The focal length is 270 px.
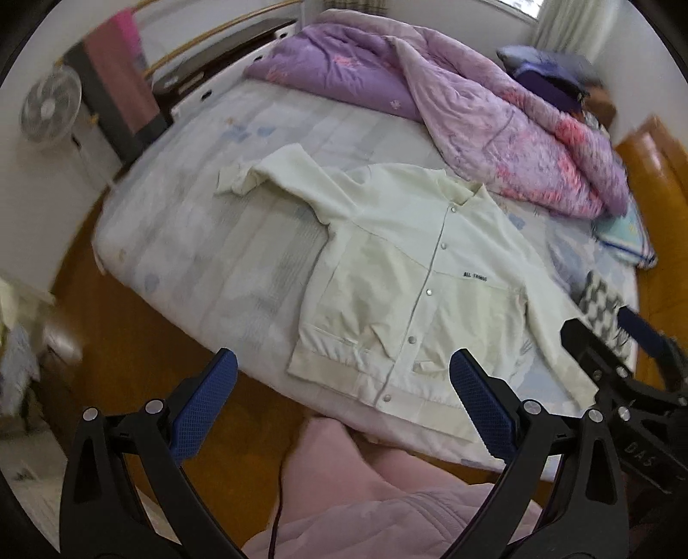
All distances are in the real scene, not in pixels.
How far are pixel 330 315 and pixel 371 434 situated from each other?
0.282 metres

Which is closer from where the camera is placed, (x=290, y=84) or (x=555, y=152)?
(x=555, y=152)

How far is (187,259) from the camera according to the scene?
1.916 ft

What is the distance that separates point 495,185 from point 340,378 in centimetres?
68.6

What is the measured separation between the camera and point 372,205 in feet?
2.024

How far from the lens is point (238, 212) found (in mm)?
634

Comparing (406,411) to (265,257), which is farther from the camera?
(265,257)

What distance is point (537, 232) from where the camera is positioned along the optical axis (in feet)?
2.165

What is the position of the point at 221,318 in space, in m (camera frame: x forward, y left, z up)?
(0.542, 0.276, -0.093)

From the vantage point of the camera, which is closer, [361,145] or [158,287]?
[158,287]

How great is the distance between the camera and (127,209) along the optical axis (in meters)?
0.626

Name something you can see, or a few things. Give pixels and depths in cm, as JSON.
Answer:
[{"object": "cream snap-button jacket", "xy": [413, 275], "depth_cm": 57.6}]

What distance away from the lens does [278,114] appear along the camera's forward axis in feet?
2.537

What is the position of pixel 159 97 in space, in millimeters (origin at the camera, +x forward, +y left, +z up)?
(1010, 1118, 1081)

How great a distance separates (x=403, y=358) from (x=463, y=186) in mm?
503

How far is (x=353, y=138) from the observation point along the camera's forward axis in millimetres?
740

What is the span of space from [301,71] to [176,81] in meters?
1.025

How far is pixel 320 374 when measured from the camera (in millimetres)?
502
